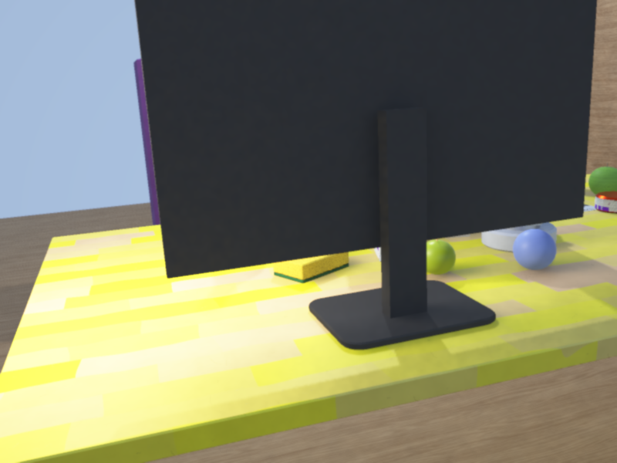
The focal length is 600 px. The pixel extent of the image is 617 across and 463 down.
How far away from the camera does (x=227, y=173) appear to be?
71.2 centimetres

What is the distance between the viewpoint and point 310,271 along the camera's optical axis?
98.6 centimetres

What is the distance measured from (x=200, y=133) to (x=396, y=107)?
0.250m

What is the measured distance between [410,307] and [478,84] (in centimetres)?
30.8

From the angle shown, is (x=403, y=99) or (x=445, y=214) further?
(x=445, y=214)

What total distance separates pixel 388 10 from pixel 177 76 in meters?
0.267

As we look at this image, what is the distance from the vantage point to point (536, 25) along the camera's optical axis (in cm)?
80.2

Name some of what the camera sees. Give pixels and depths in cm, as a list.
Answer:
- ball (534, 249): 95.2 cm
- sponge (311, 267): 98.6 cm
- monitor (363, 138): 75.8 cm

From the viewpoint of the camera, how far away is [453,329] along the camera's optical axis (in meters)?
0.768

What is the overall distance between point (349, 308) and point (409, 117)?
0.899 ft

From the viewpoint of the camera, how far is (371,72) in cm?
74.2

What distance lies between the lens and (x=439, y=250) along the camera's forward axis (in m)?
0.963

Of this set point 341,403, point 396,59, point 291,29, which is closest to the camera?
point 341,403

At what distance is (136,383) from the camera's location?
2.238 feet

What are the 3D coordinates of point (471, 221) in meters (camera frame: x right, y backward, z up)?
(0.226, -0.837, 0.014)

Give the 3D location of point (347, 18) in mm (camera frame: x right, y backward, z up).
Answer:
(46, -717, 254)

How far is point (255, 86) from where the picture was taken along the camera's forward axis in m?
0.700

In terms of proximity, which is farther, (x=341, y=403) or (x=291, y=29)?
(x=291, y=29)
